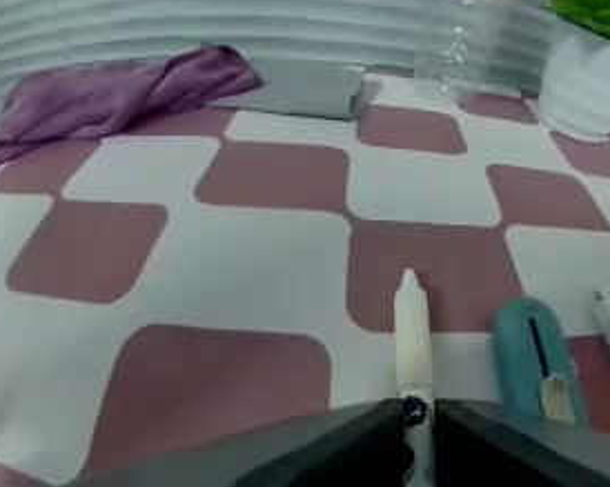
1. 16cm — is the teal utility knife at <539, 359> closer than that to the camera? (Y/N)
Y.
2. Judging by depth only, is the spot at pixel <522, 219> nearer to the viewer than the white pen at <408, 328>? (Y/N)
N.
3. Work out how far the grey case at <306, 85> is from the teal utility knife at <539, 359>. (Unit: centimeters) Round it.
27cm.
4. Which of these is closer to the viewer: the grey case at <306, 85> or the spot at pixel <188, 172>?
The spot at pixel <188, 172>.
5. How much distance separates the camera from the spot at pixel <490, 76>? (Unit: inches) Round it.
13in.
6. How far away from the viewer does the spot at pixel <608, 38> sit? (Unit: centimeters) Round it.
16cm.
